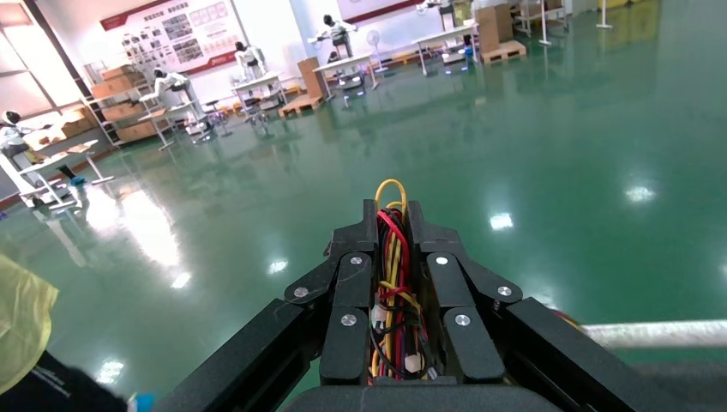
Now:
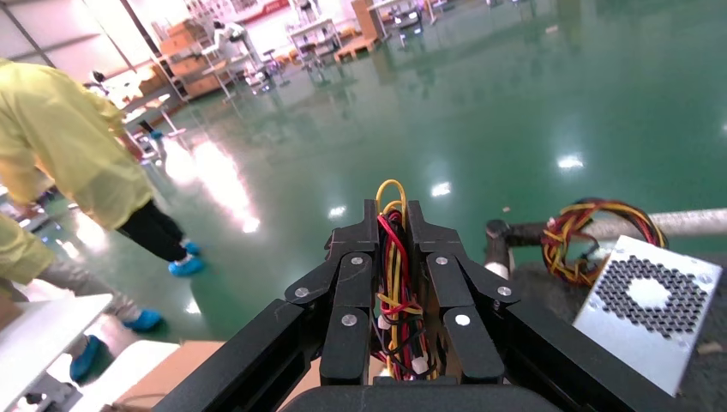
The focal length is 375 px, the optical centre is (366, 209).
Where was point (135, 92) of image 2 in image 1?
[56, 134]
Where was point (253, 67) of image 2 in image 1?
[194, 117]
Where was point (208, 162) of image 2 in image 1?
[138, 213]
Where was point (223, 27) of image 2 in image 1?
[164, 75]
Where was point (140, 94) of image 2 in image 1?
[62, 137]
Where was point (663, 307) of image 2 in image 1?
out of view
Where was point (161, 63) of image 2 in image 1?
[92, 106]
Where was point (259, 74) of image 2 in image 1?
[200, 124]
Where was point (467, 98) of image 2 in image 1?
[406, 158]
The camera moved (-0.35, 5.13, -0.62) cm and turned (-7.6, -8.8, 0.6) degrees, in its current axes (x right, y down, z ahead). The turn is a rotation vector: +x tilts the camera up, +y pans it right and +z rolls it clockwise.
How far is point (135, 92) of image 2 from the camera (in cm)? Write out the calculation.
In image 1: (56, 134)
Lens distortion: small
Corrected for the turn = (56, 134) rotated by (7.6, 8.8, -0.6) degrees = (134, 94)
Parallax in y = 94 - 92 = 2 px, too small to triangulate
Estimated depth ~ 607.1 cm
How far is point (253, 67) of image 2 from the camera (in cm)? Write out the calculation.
In image 1: (194, 117)
Lens distortion: small
Corrected for the turn = (194, 117) rotated by (7.6, 8.8, -0.6) degrees = (253, 71)
Parallax in y = 71 - 67 = 4 px, too small to triangulate
Estimated depth ~ 693.5 cm
